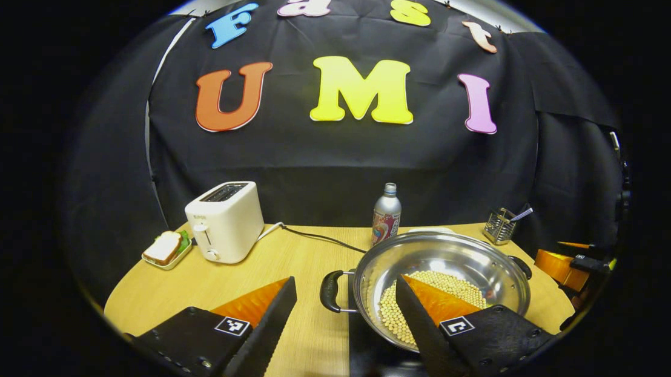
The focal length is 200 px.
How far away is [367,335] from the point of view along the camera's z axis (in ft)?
0.59

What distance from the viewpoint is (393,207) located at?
38.6cm

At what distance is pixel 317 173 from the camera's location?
2.067ft

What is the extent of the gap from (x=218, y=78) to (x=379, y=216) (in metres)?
0.77

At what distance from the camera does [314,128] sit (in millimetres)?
601

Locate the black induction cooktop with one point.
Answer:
(381, 365)

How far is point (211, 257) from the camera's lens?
342 mm

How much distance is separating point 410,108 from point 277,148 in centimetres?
47.8

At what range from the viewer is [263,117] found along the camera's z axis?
579 millimetres

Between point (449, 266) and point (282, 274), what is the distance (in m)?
0.33

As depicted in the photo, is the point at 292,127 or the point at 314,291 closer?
the point at 314,291

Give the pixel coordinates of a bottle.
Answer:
(386,214)

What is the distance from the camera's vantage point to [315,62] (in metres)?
0.54

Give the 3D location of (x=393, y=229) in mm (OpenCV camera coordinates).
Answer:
(128, 103, 404)

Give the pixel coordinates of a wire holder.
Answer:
(499, 225)

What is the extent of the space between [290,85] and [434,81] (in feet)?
1.69

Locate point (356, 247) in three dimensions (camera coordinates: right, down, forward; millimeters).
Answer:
(51, 164, 450)

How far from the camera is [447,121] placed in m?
0.57

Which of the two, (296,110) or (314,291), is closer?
(314,291)

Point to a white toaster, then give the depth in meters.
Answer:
(226,220), 0.344 meters

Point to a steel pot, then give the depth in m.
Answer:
(449, 258), 0.295 m
